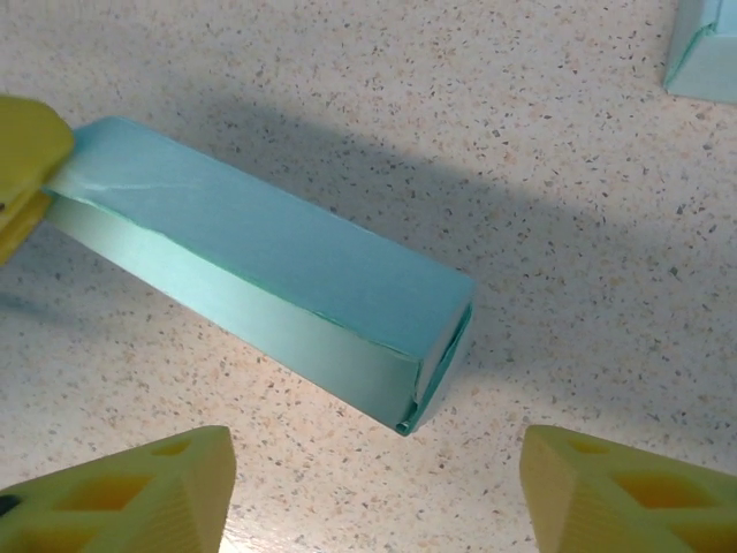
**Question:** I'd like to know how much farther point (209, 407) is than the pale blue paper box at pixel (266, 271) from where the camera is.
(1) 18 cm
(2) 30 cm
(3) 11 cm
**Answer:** 3

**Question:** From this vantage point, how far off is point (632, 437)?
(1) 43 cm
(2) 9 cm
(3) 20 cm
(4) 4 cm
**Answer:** 3

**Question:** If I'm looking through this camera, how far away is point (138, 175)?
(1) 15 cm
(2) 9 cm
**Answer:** 1

